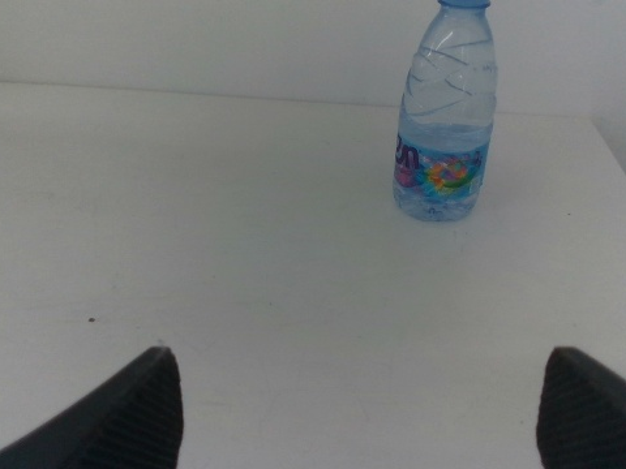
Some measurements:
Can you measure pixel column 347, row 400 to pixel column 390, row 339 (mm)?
Somewhere around 51 millimeters.

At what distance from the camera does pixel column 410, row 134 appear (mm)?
The camera is 407 millimeters from pixel column 410, row 134.

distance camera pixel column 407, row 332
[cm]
Its depth is about 34.8 centimeters.

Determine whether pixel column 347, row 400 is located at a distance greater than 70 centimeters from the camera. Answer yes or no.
No

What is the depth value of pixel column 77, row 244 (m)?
I'd estimate 0.409 meters.

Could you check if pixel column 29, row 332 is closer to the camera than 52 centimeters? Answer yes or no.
Yes

